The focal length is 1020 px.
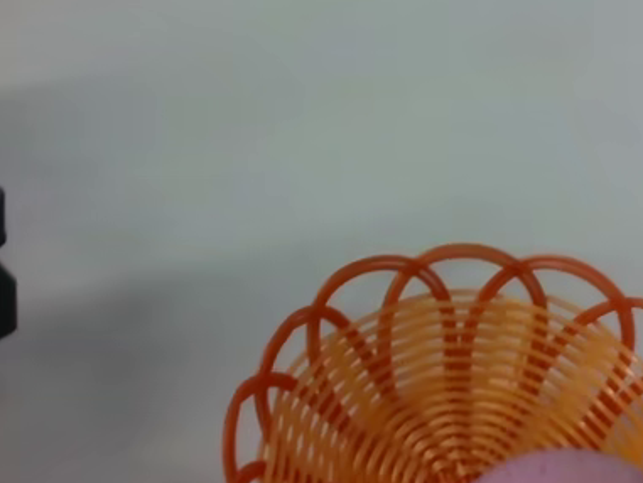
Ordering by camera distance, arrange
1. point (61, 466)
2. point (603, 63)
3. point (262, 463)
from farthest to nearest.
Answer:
point (603, 63), point (61, 466), point (262, 463)

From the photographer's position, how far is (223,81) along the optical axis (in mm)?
439

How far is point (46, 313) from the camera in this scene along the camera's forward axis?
0.35 meters

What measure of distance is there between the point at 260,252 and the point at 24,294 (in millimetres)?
81

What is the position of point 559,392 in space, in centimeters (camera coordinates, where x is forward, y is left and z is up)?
(27.3, -6.3, -4.0)

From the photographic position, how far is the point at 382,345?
285 mm

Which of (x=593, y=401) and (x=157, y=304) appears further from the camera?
(x=157, y=304)

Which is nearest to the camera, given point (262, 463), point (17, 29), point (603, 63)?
point (262, 463)

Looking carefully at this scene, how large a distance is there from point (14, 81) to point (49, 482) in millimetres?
217

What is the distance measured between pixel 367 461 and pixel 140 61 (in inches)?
9.77

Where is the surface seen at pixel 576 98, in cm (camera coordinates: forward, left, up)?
(40.3, -10.2, 5.7)

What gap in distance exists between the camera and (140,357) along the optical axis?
0.33 metres

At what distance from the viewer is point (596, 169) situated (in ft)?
1.22

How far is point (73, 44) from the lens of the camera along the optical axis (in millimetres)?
472

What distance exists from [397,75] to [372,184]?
0.07 m

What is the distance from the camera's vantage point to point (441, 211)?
1.191ft

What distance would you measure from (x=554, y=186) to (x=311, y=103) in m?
0.11

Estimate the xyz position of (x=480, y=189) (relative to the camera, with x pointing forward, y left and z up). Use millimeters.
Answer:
(369, -58, 19)

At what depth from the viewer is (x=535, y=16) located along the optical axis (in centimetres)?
45.0

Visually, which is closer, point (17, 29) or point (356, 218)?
point (356, 218)

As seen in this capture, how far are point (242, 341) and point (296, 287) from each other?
0.092 ft

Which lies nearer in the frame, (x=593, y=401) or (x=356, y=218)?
(x=593, y=401)

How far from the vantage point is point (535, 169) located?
0.37 m
